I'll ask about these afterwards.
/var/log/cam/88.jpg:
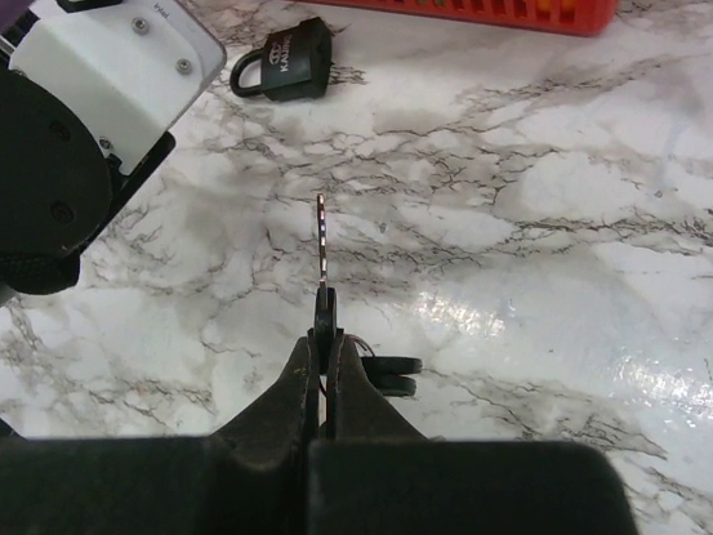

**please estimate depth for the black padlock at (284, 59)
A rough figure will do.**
15in

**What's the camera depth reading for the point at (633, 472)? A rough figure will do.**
10in

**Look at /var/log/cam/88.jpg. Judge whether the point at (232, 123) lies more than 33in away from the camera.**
nope

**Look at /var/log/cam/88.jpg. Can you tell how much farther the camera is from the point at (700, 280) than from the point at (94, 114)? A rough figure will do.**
3in

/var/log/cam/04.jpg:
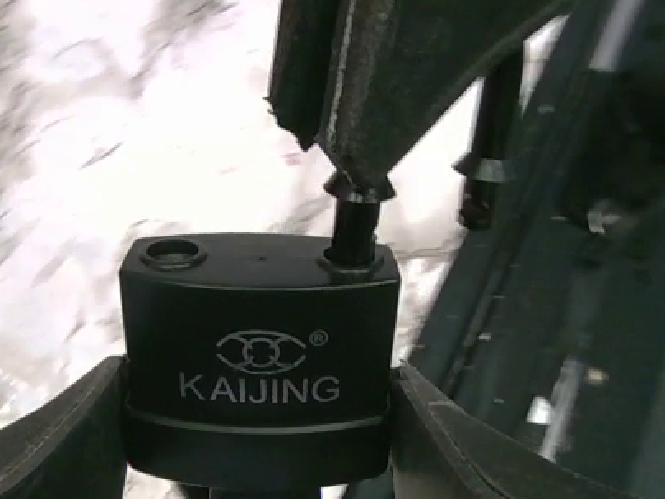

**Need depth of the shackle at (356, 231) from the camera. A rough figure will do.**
5in

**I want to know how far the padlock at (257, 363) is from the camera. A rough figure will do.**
5in

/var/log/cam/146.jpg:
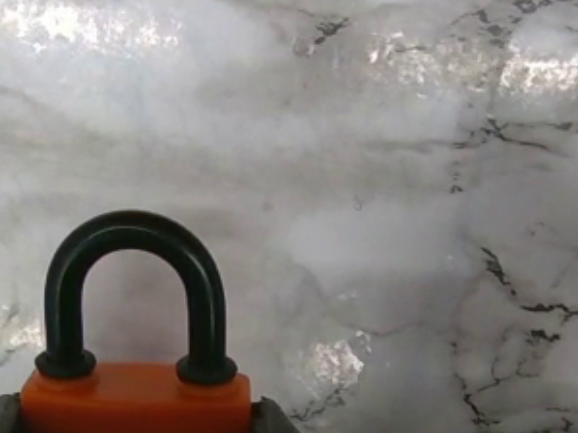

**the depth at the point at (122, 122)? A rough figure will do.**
6in

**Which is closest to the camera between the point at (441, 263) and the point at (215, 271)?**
the point at (215, 271)

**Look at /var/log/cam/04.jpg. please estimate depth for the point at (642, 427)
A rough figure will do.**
16in

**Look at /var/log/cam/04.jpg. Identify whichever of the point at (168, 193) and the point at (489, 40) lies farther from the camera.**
the point at (168, 193)

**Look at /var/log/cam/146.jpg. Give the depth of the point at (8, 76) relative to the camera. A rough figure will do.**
6in

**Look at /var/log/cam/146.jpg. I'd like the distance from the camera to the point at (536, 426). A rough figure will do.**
7in

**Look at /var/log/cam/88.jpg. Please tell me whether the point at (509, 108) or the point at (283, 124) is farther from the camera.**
the point at (283, 124)

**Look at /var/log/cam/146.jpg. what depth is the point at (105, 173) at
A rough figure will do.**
7in

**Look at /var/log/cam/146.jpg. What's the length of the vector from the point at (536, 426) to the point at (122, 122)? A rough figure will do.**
5in

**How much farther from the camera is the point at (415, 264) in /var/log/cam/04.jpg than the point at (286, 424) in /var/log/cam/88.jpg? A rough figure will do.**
11in

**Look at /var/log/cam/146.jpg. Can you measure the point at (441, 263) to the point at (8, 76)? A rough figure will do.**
4in

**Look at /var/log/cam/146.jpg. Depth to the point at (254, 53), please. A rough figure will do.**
7in

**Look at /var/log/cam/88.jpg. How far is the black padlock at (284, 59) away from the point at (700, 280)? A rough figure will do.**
12in

